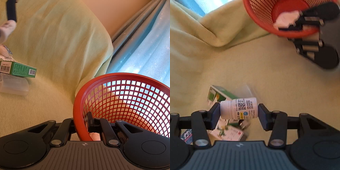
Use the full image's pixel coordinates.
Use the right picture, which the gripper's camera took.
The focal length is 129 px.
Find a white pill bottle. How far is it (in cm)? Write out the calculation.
Pixel: (239, 109)
Endpoints: (238, 98), (239, 119)
Size in pixels = √((239 − 238)² + (119 − 98)²) = 21 px
Real size ≈ 2.3 cm
Distance from the camera = focal length × real size ÷ size in pixels = 129 × 2.3 ÷ 21 = 14.1 cm
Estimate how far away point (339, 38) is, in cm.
15.3
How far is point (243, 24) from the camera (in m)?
0.45
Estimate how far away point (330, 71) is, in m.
0.24
